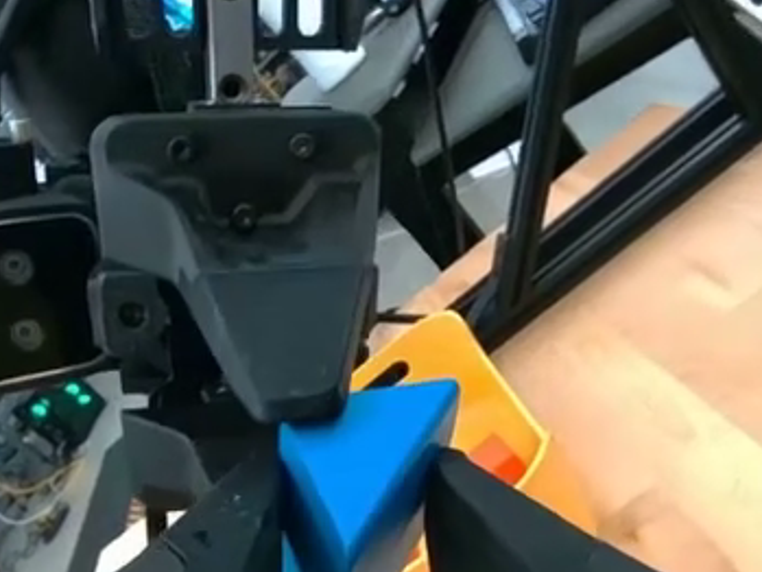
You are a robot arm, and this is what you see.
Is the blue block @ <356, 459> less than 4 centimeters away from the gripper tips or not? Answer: Yes
